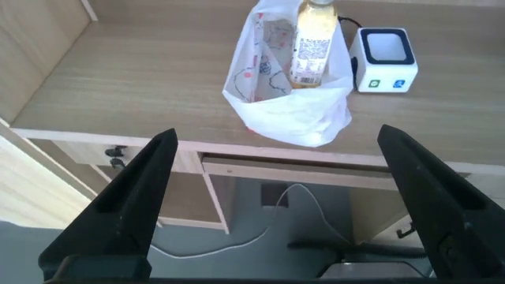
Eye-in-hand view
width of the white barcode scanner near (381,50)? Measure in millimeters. Best guess: 94 millimeters.
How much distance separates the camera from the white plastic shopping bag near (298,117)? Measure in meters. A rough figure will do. That's 0.35 meters.
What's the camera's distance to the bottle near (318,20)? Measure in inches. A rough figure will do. 15 inches, roughly.
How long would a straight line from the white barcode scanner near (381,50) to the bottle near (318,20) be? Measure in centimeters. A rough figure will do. Looks like 15 centimeters.
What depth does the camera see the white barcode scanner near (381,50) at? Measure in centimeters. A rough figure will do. 45 centimeters.
